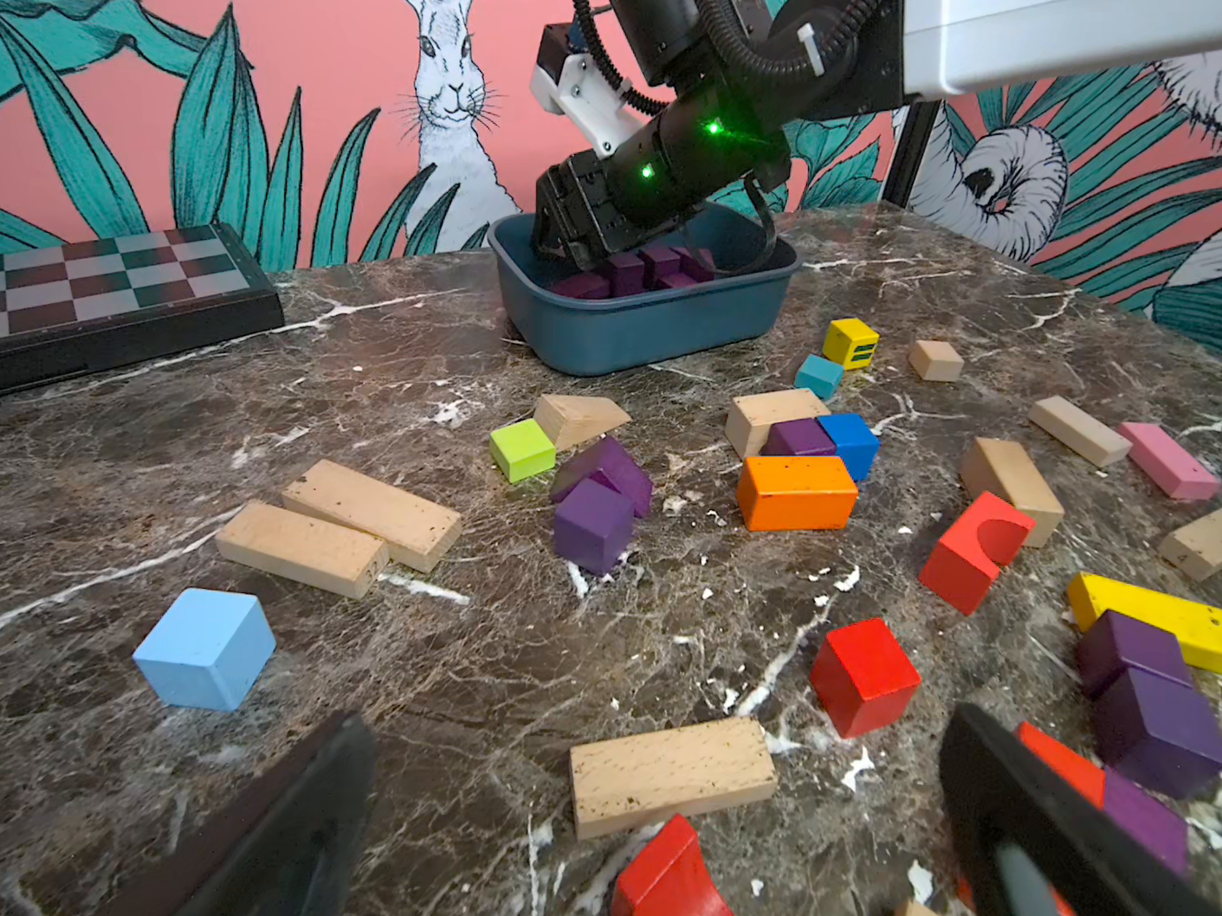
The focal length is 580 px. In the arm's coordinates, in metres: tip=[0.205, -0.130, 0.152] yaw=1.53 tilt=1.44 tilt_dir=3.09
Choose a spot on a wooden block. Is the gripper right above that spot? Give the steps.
Wooden block: pixel (668, 773)
Where the gripper would land: below the picture
Offset right in the picture ~ 0.019 m
Offset up in the picture ~ 0.054 m
Picture right, in the arm's axes = (cos(yaw), sin(yaw)) = (cos(1.53), sin(1.53)) = (0.041, 0.999)
Picture up, in the arm's axes = (-sin(yaw), cos(yaw)) = (-0.999, 0.041)
Move = offset right * picture right + offset up * picture up = 0.019 * (0.041, 0.999) + 0.054 * (-0.999, 0.041) = (-0.053, 0.021) m
New position = tip + move = (0.205, -0.130) + (-0.053, 0.021) = (0.152, -0.109) m
Distance to move = sqrt((-0.053)**2 + 0.021**2) = 0.057 m
Lined up (within 0.02 m)? 0.057 >= 0.02, so no
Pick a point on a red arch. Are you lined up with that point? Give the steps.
Red arch: pixel (673, 883)
Where the gripper would land: below the picture
Offset right in the picture ~ 0.019 m
Offset up in the picture ~ 0.020 m
Picture right, in the arm's axes = (cos(yaw), sin(yaw)) = (cos(1.53), sin(1.53)) = (0.041, 0.999)
Picture up, in the arm's axes = (-sin(yaw), cos(yaw)) = (-0.999, 0.041)
Move = offset right * picture right + offset up * picture up = 0.019 * (0.041, 0.999) + 0.020 * (-0.999, 0.041) = (-0.019, 0.020) m
New position = tip + move = (0.205, -0.130) + (-0.019, 0.020) = (0.186, -0.110) m
Distance to move = sqrt((-0.019)**2 + 0.020**2) = 0.028 m
Lined up (within 0.02 m)? 0.028 >= 0.02, so no
